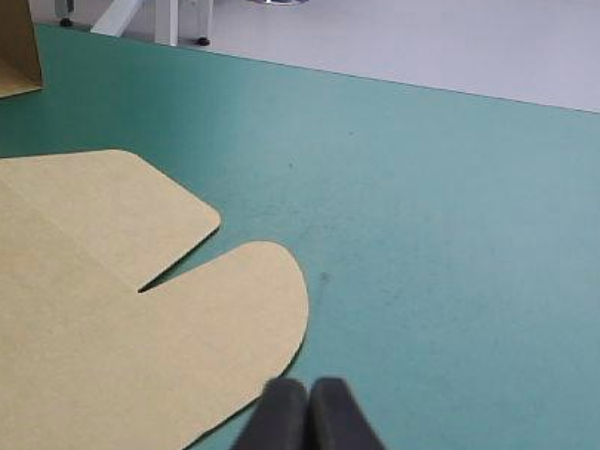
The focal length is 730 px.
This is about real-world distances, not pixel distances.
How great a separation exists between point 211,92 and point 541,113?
328 mm

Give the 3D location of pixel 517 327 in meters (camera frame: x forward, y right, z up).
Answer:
(0.444, 0.132, -0.062)

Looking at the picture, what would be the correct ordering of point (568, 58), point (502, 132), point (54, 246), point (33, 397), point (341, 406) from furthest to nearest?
1. point (568, 58)
2. point (502, 132)
3. point (54, 246)
4. point (33, 397)
5. point (341, 406)

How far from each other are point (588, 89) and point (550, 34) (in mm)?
587

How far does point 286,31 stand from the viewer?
2996 mm

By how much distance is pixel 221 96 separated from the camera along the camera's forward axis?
0.673 m

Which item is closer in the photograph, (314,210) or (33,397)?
(33,397)

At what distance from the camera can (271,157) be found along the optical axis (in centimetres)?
58.8

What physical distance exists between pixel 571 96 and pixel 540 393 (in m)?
2.597

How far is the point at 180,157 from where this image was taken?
1.866 ft

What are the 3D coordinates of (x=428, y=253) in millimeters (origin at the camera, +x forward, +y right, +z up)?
(499, 88, -20)

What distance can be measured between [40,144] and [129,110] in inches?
3.70

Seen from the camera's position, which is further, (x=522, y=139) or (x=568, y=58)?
(x=568, y=58)

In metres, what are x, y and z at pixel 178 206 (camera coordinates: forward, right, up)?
(0.507, -0.084, 0.013)

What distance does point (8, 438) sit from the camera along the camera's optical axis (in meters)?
0.325

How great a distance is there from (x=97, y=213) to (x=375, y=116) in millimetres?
296

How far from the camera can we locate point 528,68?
9.722ft

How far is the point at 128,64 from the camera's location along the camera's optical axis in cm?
70.8

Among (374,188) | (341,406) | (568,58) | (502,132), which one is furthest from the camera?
(568,58)

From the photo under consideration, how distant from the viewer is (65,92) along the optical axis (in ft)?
2.094

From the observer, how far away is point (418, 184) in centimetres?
58.2

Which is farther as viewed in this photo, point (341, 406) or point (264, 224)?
point (264, 224)

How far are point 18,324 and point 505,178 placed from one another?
0.398 metres
